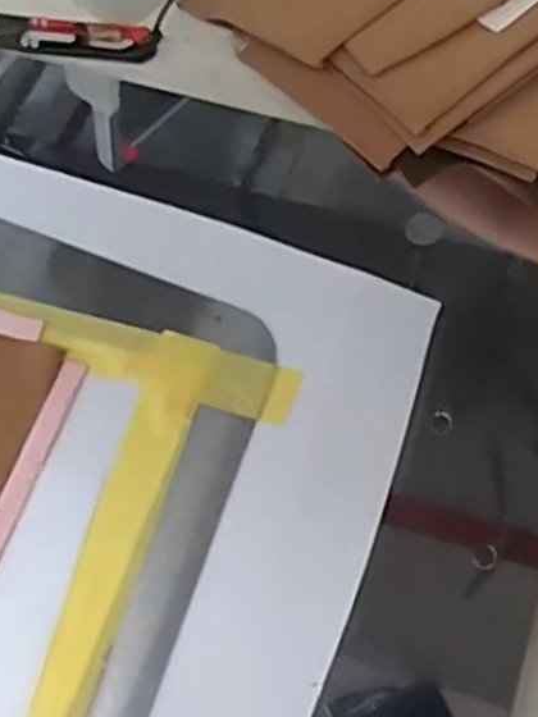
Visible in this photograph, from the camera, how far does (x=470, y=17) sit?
39.3 cm

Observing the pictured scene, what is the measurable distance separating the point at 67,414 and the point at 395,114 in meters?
0.19

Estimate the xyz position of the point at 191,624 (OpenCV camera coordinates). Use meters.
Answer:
(-0.028, 0.097, 0.313)

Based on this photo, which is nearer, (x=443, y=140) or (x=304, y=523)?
(x=304, y=523)

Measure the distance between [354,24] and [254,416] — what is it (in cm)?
19.5

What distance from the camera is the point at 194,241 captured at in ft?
1.23

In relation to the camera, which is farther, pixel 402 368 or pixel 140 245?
pixel 140 245

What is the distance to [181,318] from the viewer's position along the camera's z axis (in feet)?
1.19

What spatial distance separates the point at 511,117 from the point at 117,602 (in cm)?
26.5

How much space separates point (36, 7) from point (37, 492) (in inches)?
10.88

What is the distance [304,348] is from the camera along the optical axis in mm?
351

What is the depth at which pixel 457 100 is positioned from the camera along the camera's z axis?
0.38m

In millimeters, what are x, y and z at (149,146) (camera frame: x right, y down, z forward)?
(-87, -155, 654)

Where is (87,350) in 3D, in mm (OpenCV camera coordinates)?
(-73, -3, 359)

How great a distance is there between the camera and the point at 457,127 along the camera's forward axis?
1.240 feet

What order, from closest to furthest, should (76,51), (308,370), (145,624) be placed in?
(145,624)
(308,370)
(76,51)

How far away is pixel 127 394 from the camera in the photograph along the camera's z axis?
0.35m

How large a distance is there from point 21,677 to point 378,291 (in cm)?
20.3

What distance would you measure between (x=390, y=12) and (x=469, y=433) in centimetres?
35.3

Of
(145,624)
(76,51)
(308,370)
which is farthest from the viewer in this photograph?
(76,51)

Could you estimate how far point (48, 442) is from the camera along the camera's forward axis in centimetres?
34.2

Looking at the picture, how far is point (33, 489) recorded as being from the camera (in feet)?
1.10

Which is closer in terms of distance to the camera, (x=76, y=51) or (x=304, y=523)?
(x=304, y=523)
